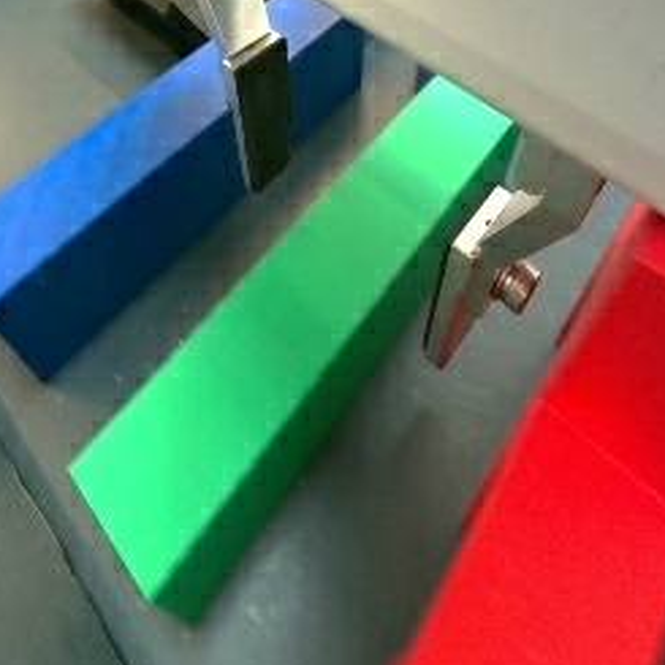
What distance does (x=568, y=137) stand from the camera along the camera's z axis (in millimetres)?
63

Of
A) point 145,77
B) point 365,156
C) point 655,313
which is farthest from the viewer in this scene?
point 145,77

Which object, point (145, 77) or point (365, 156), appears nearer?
point (365, 156)

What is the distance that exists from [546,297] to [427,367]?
6.1 cm

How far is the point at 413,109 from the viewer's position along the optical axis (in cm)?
17.5

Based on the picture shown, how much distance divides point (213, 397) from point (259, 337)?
1.9 cm

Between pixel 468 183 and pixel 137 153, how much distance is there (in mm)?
129

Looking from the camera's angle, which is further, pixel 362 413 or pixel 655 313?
pixel 362 413

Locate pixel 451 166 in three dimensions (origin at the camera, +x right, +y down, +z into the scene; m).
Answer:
(0.046, -0.048, 0.163)

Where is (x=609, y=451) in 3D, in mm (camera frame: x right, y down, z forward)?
(54, 17, 83)

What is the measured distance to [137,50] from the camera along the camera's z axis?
264 millimetres

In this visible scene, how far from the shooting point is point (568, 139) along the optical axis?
6.3 cm

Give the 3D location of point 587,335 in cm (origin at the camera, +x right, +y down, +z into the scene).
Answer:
(4.4, 0.0, 7.4)

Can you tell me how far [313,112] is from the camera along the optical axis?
0.223m

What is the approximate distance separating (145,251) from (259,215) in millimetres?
54

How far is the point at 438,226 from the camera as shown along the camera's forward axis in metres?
0.154

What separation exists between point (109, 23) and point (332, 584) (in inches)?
11.77

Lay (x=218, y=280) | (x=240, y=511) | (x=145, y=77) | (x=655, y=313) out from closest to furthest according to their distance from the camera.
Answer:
(x=655, y=313) → (x=240, y=511) → (x=218, y=280) → (x=145, y=77)

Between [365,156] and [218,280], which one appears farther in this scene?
[218,280]

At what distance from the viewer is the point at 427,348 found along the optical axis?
0.148m

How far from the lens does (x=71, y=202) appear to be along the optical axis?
15.4 cm

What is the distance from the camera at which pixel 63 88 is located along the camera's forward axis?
247 mm

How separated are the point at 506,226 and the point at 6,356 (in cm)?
18.9
